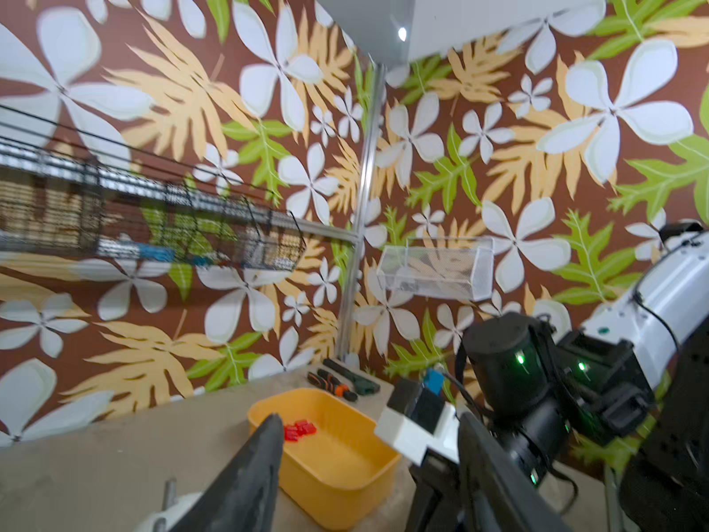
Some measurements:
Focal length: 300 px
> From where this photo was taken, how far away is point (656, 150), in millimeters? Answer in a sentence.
In camera coordinates, point (656, 150) has a depth of 548mm.
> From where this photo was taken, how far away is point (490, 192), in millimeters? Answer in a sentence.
In camera coordinates, point (490, 192) has a depth of 757mm.
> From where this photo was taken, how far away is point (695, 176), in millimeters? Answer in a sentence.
In camera coordinates, point (695, 176) has a depth of 512mm.
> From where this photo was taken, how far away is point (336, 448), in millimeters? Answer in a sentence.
In camera coordinates, point (336, 448) has a depth of 534mm.
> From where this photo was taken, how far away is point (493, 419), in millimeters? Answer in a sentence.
In camera coordinates, point (493, 419) has a depth of 268mm.
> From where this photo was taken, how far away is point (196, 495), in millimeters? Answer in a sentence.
In camera coordinates, point (196, 495) has a depth of 273mm.
